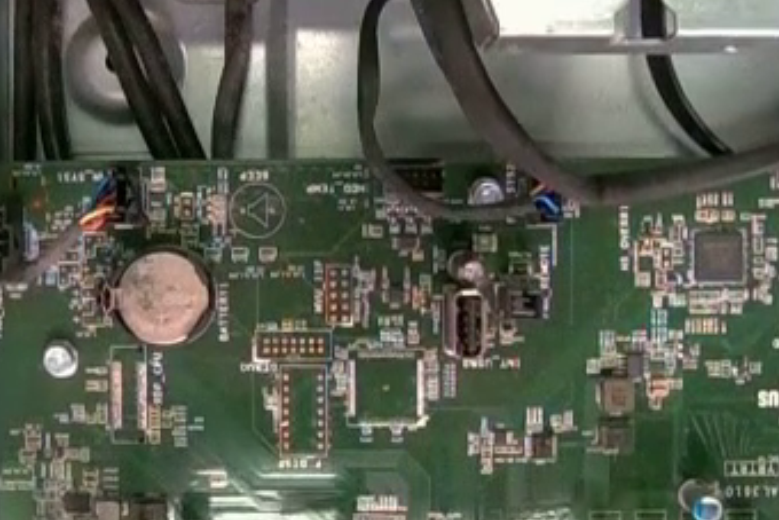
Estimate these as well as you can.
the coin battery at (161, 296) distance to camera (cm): 19.5
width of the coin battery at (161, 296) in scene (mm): 21
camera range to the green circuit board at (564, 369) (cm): 20.0
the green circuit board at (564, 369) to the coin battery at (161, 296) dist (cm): 9.0
